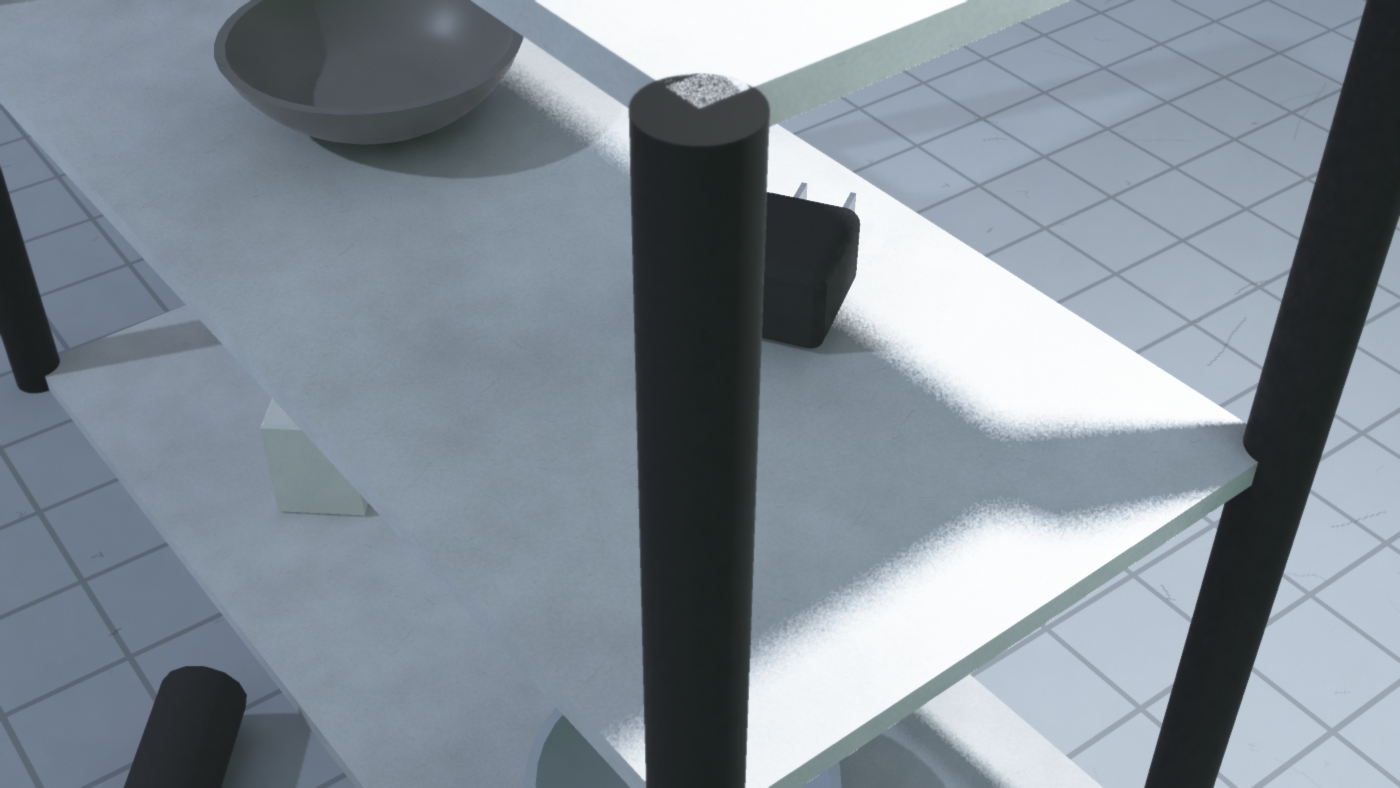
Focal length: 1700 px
the plug at column 807, row 266 camera range: 38.4 cm
estimated depth of the bowl at column 364, row 64: 49.0 cm
the spot at pixel column 1206, row 673 distance from viewpoint: 41.0 cm
the spot at pixel column 1189, row 443 depth from viewpoint: 37.2 cm
camera range to the spot at pixel column 1210, row 47: 81.8 cm
